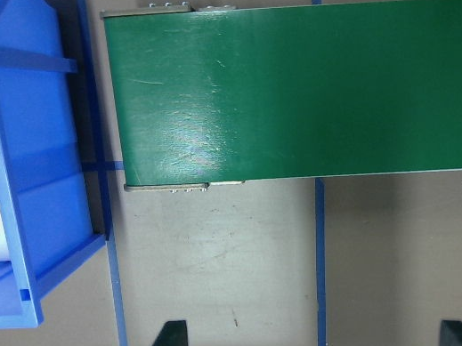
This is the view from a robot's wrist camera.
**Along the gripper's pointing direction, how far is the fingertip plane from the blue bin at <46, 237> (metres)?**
around 0.215 metres

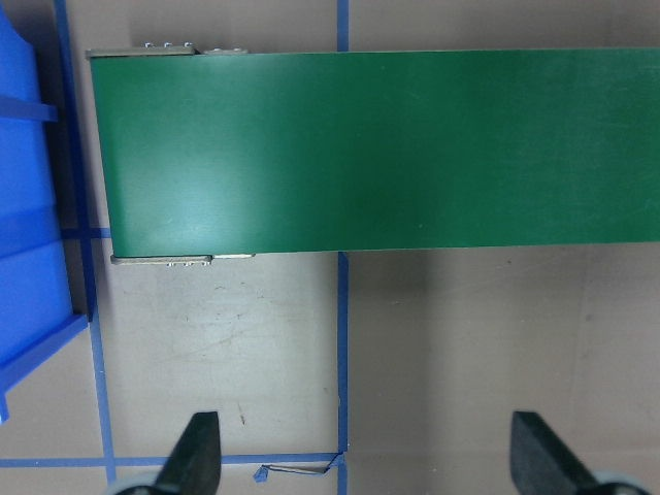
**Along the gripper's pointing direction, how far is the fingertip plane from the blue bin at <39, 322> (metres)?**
around 0.234 metres

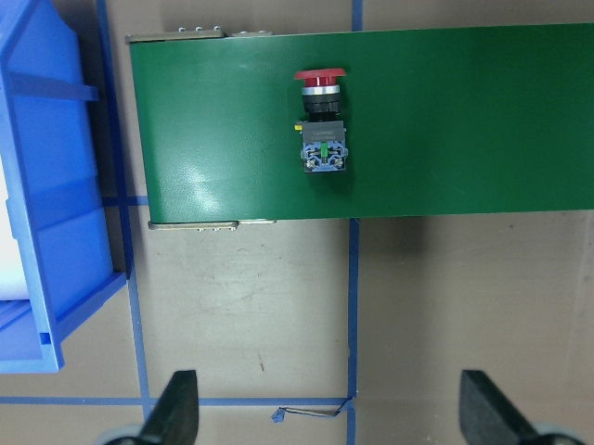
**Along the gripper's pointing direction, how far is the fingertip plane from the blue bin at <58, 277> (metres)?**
around 0.197 metres

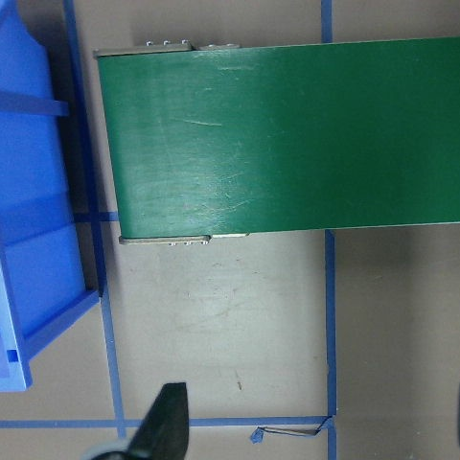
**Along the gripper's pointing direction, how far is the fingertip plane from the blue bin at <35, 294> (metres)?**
around 0.214 metres

